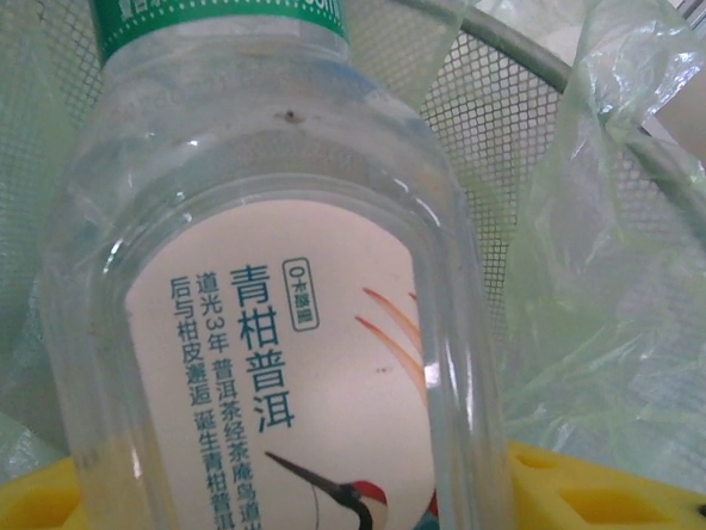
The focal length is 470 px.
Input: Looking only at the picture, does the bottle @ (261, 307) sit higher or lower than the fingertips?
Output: higher
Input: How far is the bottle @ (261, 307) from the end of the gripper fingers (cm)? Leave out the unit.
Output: 5.2
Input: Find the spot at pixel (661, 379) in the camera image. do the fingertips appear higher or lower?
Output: lower
